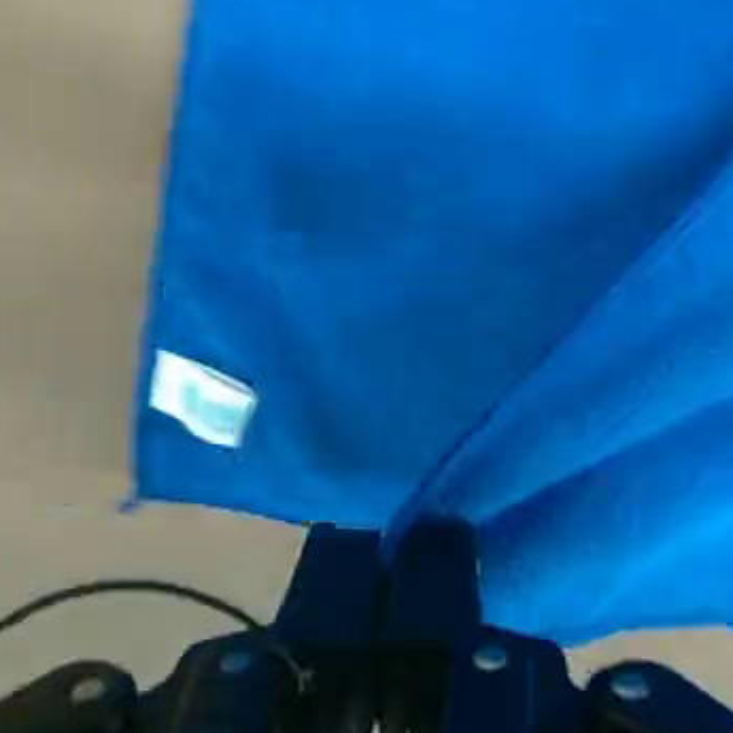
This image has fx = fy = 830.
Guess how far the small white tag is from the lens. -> 27.5 cm, roughly.
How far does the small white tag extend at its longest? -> I make the small white tag about 3.4 cm.
